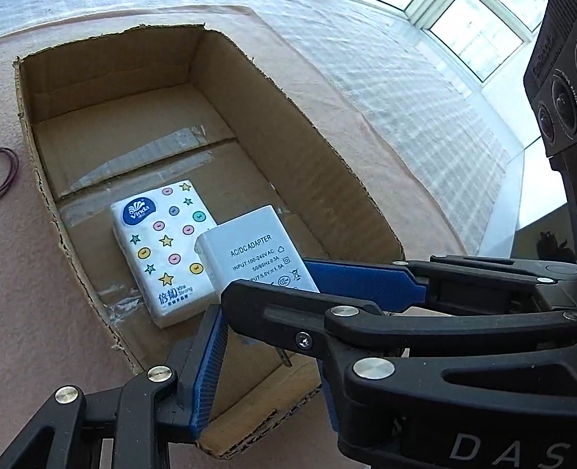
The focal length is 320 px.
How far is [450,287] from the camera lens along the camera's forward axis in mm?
112

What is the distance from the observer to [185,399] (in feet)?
0.227

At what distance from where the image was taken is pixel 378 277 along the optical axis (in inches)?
4.80

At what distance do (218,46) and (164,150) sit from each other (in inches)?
4.06

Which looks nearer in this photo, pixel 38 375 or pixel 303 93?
pixel 38 375

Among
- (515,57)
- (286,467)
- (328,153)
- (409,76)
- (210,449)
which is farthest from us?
(515,57)

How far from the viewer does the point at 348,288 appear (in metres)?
0.128

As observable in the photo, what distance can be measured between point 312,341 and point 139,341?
0.122 metres

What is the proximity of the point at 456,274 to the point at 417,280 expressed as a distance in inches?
0.63

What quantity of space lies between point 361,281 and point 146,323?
0.393 ft

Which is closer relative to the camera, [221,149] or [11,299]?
[11,299]

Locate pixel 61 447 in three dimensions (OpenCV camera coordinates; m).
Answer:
(-0.045, 0.044, 0.041)

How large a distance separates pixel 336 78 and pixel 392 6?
1.015 metres

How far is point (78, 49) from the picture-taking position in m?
0.158

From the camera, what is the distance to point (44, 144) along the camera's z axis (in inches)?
6.75

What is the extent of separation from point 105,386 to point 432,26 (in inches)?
65.69

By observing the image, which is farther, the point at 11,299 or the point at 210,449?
the point at 11,299

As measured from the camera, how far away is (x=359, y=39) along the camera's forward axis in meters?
0.588

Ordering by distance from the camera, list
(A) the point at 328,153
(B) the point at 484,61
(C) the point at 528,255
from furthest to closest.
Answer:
(B) the point at 484,61 → (C) the point at 528,255 → (A) the point at 328,153

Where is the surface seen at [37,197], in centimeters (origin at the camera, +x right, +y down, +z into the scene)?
(-16.5, -2.4, 16.1)

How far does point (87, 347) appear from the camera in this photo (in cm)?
14.2

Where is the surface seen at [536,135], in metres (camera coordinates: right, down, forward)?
(1.105, -0.428, 1.035)

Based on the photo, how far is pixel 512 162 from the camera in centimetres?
77.6
